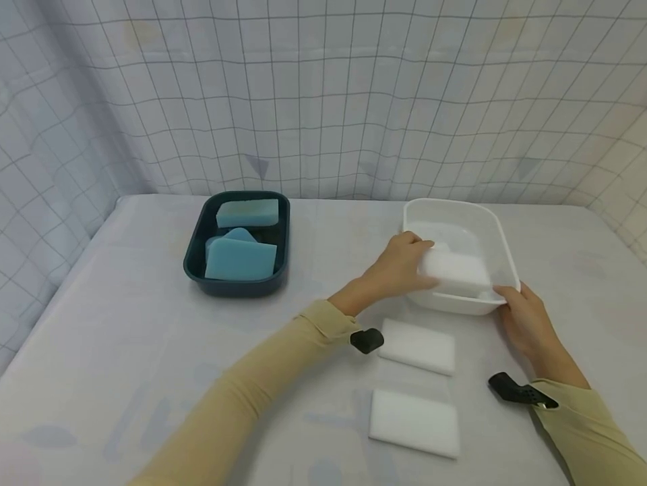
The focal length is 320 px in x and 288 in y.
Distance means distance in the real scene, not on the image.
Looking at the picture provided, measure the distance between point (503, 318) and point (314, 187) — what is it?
460 mm

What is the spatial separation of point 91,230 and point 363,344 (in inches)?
22.17

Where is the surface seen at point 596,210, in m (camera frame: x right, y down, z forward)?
(0.570, -0.075, 0.732)

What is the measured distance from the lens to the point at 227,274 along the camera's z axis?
47.3 cm

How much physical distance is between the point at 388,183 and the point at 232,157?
0.349 metres

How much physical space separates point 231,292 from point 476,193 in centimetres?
57.9

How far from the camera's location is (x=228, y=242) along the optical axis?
488mm

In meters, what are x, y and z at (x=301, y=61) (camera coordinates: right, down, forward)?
(-0.038, -0.332, 0.533)

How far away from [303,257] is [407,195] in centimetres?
31.3

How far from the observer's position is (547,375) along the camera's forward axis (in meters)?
0.425

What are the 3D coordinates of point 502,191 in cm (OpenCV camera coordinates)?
(39.5, -12.7, 75.6)

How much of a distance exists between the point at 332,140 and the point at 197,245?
1.178 ft

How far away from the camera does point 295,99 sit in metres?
0.584

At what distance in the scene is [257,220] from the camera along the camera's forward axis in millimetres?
538

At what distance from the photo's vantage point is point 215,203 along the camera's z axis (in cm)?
58.0

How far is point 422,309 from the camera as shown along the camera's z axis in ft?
1.760

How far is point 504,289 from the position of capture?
1.583ft

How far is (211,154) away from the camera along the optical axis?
657 mm
